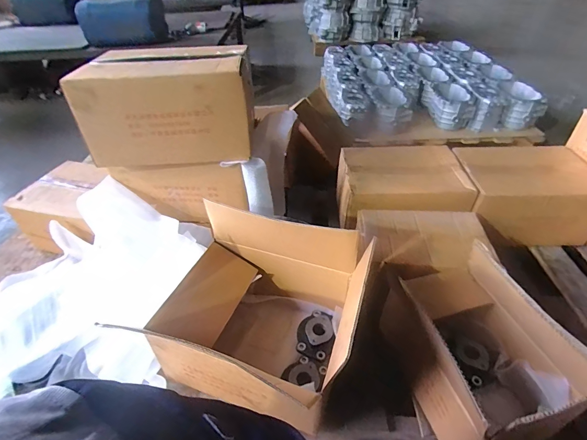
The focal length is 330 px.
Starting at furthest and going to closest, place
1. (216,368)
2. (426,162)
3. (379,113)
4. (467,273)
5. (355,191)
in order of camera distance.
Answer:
(379,113) → (426,162) → (355,191) → (467,273) → (216,368)

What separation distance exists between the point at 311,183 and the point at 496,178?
69.7cm

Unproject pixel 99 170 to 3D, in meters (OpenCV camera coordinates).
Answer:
(-0.763, -0.194, 1.273)

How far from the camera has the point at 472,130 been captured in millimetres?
1792

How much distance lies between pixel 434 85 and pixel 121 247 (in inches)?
72.64

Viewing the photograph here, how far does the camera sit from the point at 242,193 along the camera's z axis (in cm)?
87.0

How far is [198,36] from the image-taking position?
89.11 inches

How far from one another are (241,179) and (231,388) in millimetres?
477

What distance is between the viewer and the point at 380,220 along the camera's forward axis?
964mm

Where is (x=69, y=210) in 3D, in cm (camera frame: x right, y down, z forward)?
(-76.5, -3.3, 109.9)

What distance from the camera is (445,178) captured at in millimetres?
1044

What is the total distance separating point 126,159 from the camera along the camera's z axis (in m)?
0.816

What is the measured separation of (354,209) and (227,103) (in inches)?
19.30

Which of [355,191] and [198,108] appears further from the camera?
[355,191]

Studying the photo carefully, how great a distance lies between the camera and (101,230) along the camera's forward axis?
0.951 m

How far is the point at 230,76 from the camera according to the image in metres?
0.680

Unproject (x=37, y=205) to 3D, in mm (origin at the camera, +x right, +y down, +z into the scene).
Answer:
(-833, -49, 1046)

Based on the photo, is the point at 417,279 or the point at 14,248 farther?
the point at 14,248

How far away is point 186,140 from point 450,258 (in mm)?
719

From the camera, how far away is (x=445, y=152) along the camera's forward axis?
45.59 inches

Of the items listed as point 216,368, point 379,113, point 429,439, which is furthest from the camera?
point 379,113

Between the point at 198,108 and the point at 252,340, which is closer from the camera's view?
the point at 198,108

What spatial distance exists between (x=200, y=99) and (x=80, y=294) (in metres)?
0.592
